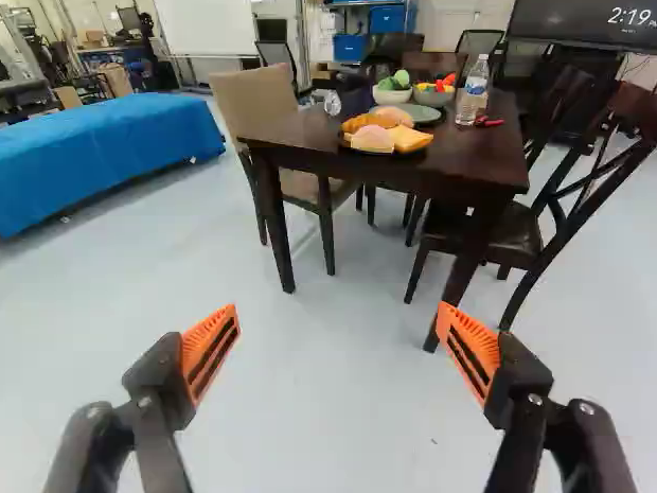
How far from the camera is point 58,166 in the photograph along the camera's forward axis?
5.319ft

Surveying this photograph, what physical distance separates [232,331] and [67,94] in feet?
21.610

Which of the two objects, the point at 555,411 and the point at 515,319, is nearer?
the point at 555,411

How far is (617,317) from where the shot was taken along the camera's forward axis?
0.981 m

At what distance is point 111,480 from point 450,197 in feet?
2.115

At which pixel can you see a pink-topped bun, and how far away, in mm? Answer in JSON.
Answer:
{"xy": [377, 135], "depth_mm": 600}

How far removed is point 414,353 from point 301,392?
1.440ft

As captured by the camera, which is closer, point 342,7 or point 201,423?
point 201,423

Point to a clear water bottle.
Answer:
(475, 90)

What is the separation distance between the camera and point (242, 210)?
5.856 feet

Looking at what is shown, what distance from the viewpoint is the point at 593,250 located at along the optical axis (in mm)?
1318

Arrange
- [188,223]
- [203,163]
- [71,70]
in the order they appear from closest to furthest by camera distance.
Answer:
[188,223], [203,163], [71,70]

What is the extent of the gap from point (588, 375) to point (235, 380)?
124.9 cm

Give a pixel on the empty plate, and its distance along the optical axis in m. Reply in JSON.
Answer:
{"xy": [421, 111], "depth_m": 0.918}

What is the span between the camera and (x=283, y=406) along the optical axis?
0.814m

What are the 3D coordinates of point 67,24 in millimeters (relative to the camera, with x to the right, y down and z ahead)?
(-5123, -4346, 4964)

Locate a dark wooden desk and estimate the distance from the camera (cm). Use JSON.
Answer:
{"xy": [465, 158], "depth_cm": 61.0}

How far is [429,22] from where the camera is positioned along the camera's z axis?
3.427 m

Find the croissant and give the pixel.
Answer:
[360, 122]

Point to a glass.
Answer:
(333, 102)

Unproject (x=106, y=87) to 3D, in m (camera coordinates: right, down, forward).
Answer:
(-4.436, -3.175, 5.206)

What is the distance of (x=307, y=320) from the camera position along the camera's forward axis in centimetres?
106.4

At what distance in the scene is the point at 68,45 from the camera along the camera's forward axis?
5131 mm
